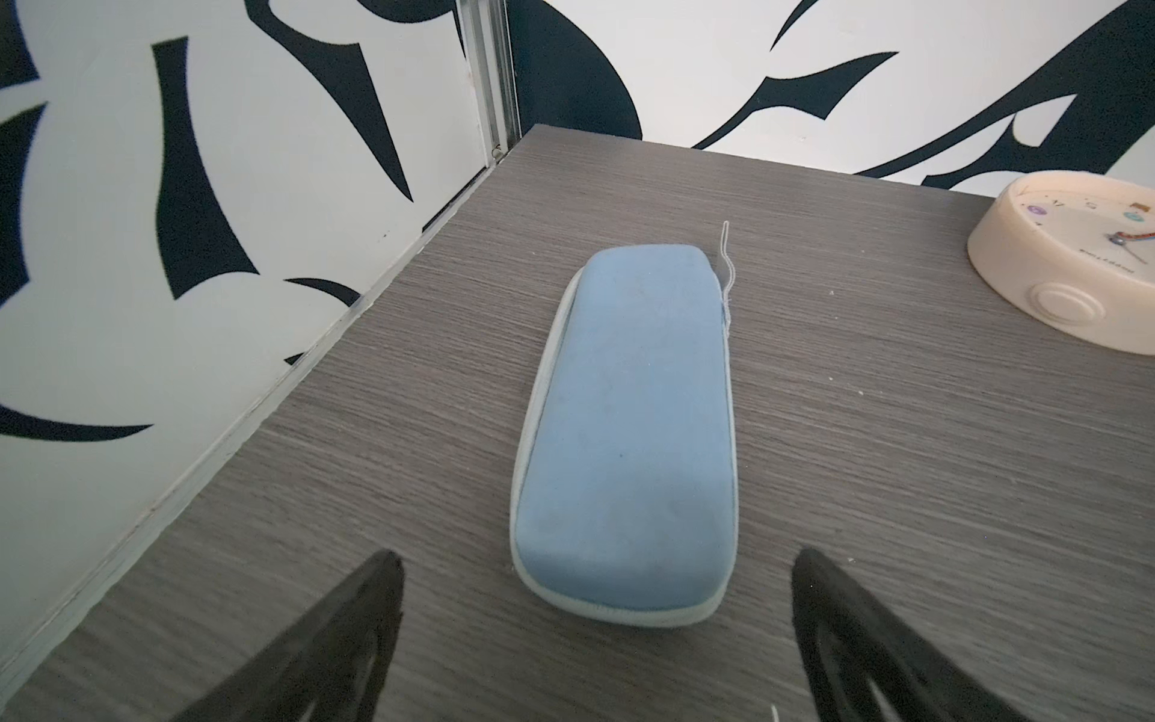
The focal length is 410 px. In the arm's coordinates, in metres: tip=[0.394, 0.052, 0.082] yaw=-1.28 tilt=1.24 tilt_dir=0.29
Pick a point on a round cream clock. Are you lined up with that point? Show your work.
Round cream clock: pixel (1060, 246)
Going straight down, the gripper lands at: (577, 646)
Gap right in the picture ≈ 0.270 m
Gap up in the picture ≈ 0.165 m
Picture right, in the arm's axes = (cos(yaw), sin(yaw)) = (cos(-1.28), sin(-1.28)) = (0.287, -0.958)
Picture up, in the arm's axes = (-sin(yaw), cos(yaw)) = (0.958, 0.287)
Move = gap right · picture right + gap up · picture up = 0.270 · (0.287, -0.958) + 0.165 · (0.958, 0.287) = (0.236, -0.211) m
Goal = tip + move = (0.394, 0.052) + (0.236, -0.211) = (0.630, -0.159) m
Distance to move = √(0.236² + (-0.211)²) = 0.317 m
Lined up (within 0.02 m)? 0.317 ≥ 0.02, so no
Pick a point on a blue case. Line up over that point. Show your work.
Blue case: pixel (623, 505)
Going straight down, the gripper lands at: (577, 646)
Gap right in the picture ≈ 0.015 m
Gap up in the picture ≈ 0.029 m
Picture right, in the arm's axes = (cos(yaw), sin(yaw)) = (cos(-1.28), sin(-1.28)) = (0.287, -0.958)
Picture up, in the arm's axes = (-sin(yaw), cos(yaw)) = (0.958, 0.287)
Move = gap right · picture right + gap up · picture up = 0.015 · (0.287, -0.958) + 0.029 · (0.958, 0.287) = (0.032, -0.006) m
Goal = tip + move = (0.394, 0.052) + (0.032, -0.006) = (0.426, 0.046) m
Distance to move = √(0.032² + (-0.006)²) = 0.033 m
Lined up to begin with (within 0.02 m)? 0.033 ≥ 0.02, so no
